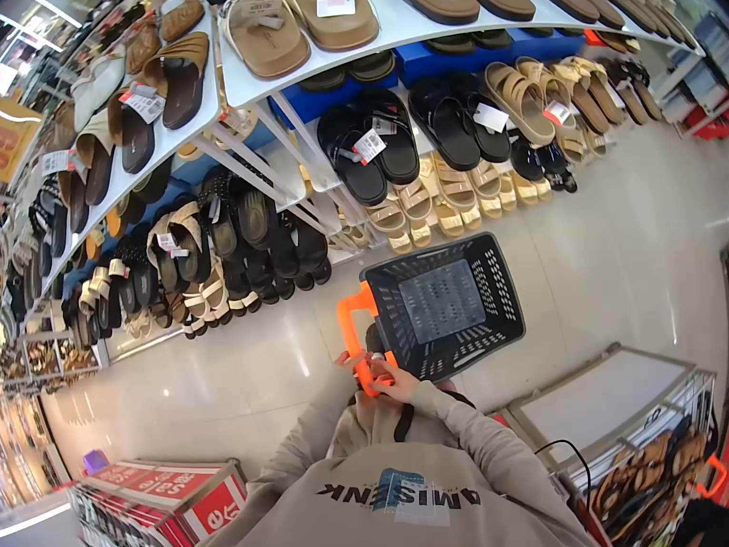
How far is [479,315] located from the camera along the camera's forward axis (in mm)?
1267

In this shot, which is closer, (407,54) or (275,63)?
(275,63)

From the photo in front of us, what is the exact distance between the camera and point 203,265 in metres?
0.615

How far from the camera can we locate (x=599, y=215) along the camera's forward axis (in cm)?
116.5

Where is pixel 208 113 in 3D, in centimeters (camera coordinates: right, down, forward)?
(-19.3, -19.9, 28.8)

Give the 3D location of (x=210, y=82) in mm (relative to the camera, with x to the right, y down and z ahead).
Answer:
(-208, -261, 296)

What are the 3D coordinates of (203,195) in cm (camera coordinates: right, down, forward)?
(-36.6, -18.1, 58.6)

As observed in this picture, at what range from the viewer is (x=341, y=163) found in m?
0.559

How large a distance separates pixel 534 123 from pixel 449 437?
668 millimetres

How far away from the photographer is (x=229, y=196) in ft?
1.924

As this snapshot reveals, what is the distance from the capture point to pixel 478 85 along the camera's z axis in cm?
56.1

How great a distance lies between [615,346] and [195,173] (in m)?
1.981

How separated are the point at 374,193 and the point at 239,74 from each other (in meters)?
0.333

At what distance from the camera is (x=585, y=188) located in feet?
3.741

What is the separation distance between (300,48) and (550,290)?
1.493 meters

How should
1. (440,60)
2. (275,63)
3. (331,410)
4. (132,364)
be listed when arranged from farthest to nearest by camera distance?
1. (132,364)
2. (440,60)
3. (331,410)
4. (275,63)

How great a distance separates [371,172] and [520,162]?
1.893 ft

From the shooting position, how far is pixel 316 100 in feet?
1.853

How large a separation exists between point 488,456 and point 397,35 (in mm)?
614

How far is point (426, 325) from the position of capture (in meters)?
1.320

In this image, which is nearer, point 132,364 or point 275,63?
point 275,63

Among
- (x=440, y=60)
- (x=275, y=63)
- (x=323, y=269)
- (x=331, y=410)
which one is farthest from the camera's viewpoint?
(x=323, y=269)
